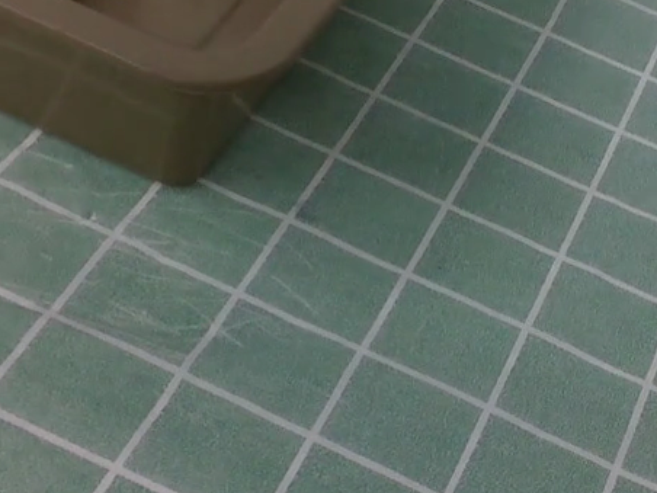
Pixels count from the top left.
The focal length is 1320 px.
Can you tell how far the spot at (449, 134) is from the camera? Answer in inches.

20.7 inches

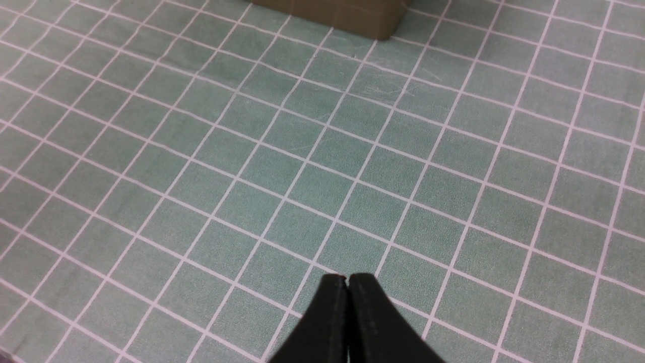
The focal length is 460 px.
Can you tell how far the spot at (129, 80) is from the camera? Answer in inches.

17.9 inches

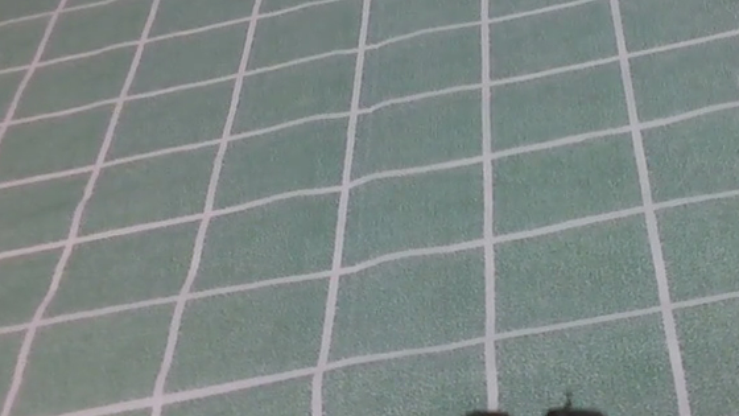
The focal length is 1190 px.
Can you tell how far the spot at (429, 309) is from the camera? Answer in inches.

13.1 inches

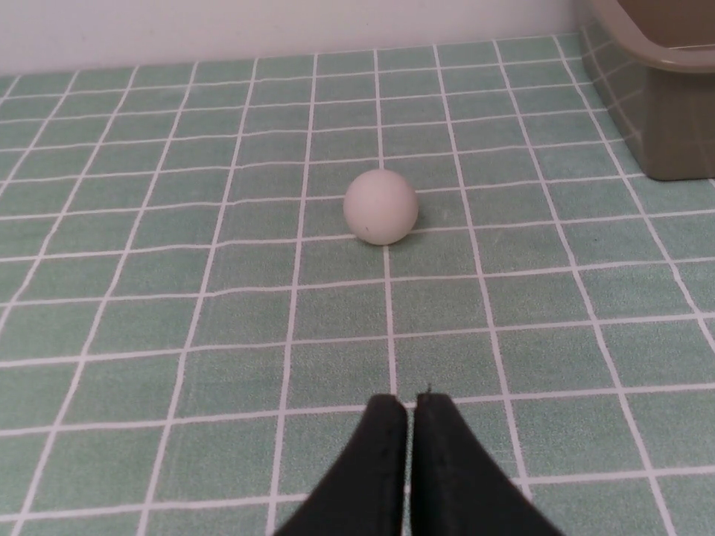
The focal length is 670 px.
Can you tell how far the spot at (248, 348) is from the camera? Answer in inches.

12.5 inches

